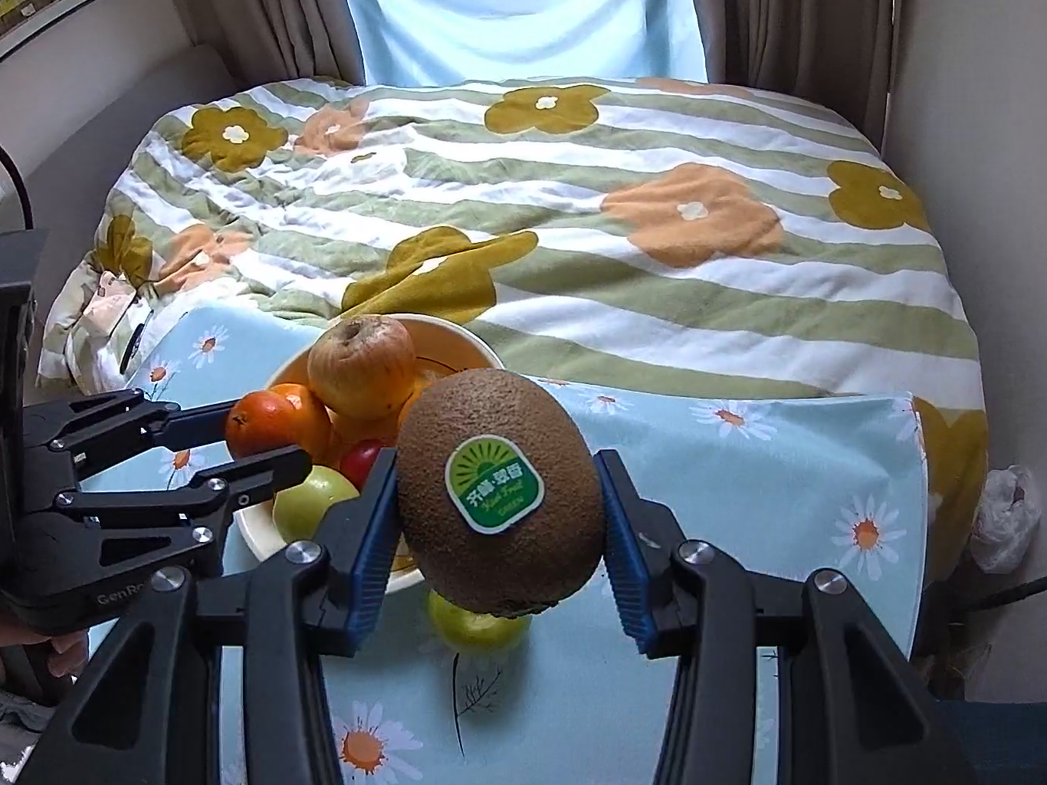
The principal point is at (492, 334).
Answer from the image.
Question: how far is the kiwi from the camera along each axis (x right, y down, z forward)? give three numbers in centimetres.
Answer: (0.1, 3.0, 9.2)

